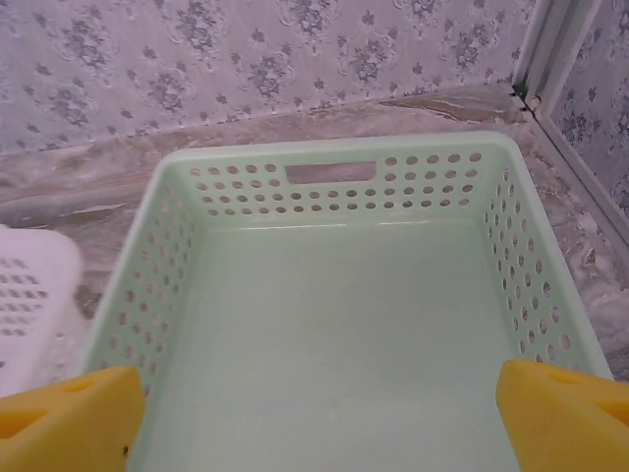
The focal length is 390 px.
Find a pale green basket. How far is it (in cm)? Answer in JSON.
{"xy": [335, 146], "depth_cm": 27.4}
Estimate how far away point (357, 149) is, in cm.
27.2
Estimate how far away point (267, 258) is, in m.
0.317
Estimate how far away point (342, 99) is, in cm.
46.5
